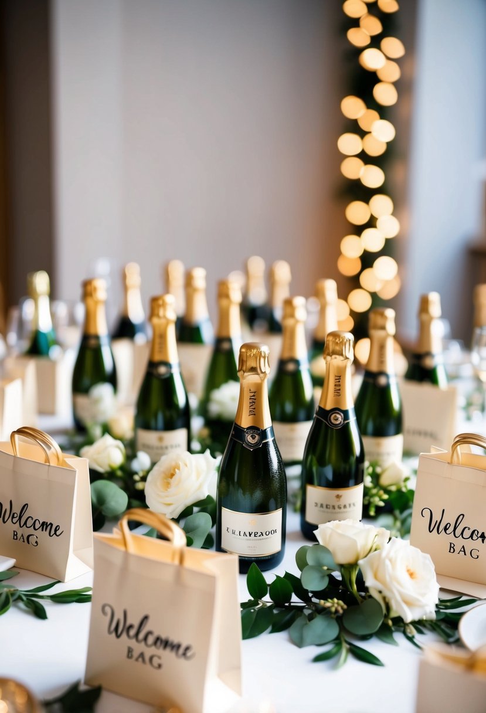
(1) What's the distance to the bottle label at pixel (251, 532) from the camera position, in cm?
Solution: The camera is 89.7 cm from the bottle label at pixel (251, 532).
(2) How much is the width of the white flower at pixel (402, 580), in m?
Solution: Approximately 0.070 m.
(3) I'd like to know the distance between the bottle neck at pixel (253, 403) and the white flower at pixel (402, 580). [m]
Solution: About 0.206 m apart.
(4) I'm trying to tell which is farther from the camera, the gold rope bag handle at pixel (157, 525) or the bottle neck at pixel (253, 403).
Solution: The bottle neck is more distant.
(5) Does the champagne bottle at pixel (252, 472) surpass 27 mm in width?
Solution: Yes.
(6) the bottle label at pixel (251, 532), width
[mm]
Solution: I'd estimate 53 mm.
